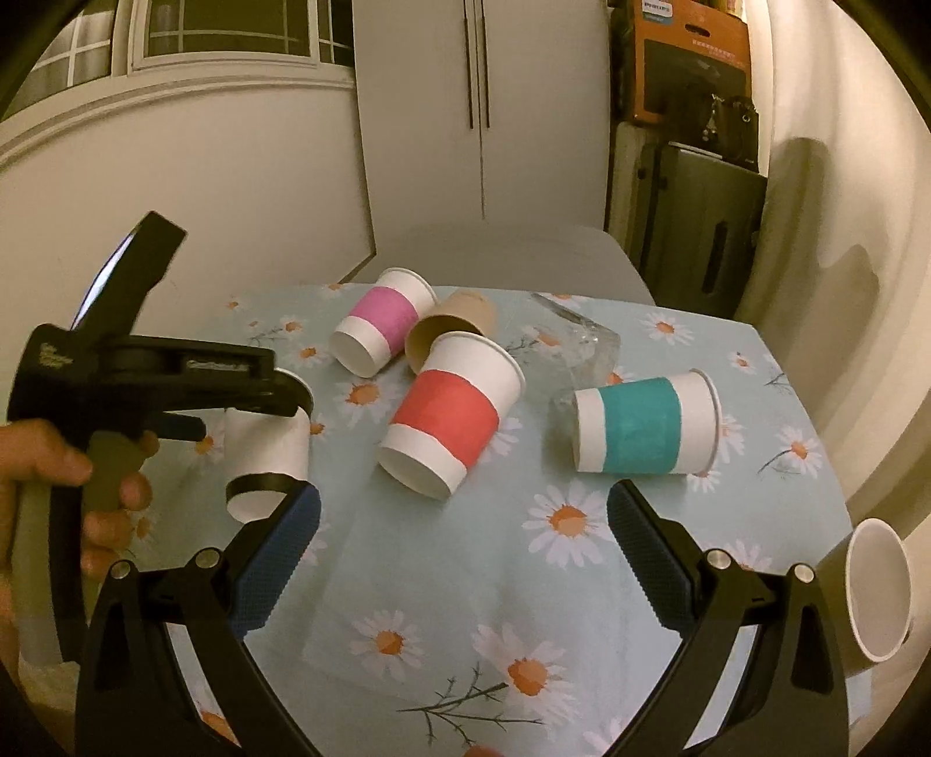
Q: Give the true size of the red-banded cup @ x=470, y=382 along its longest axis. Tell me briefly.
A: Roughly 0.106 m at its longest.
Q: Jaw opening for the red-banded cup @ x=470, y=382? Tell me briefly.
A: About 0.058 m across.
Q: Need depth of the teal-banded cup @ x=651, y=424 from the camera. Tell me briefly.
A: Roughly 0.188 m.
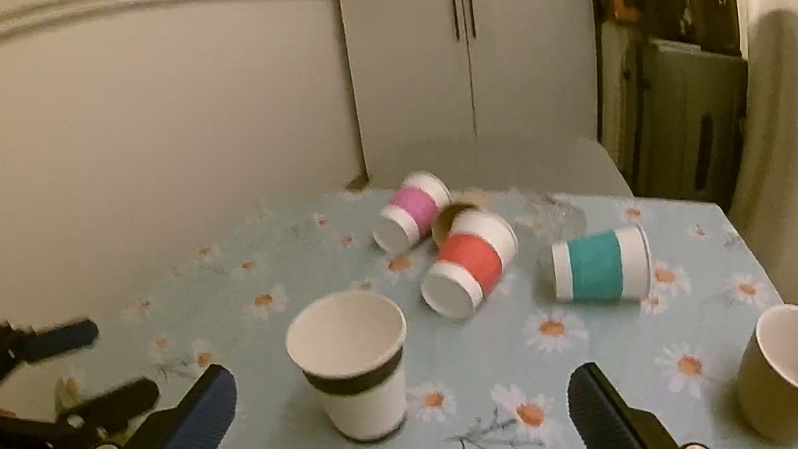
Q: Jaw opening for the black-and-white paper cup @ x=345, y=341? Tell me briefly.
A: About 0.061 m across.
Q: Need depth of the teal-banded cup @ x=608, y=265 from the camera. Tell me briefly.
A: Roughly 0.336 m.
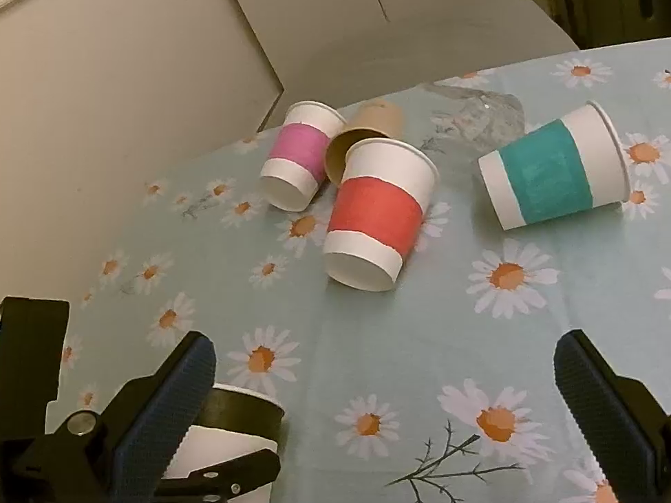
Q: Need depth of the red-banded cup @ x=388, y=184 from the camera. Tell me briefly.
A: Roughly 0.285 m.
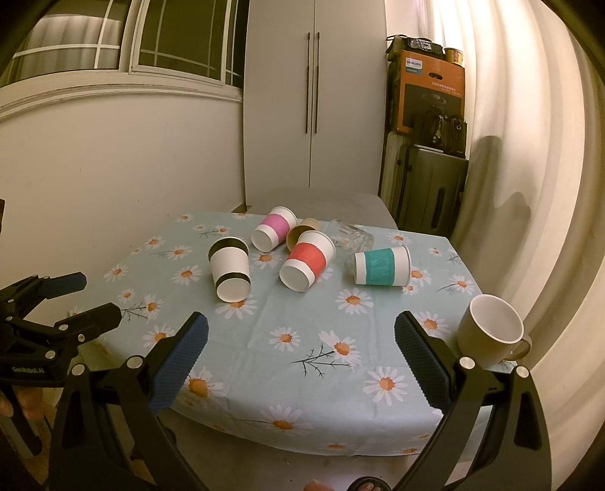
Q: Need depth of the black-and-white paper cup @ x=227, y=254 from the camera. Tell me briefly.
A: Roughly 0.354 m.
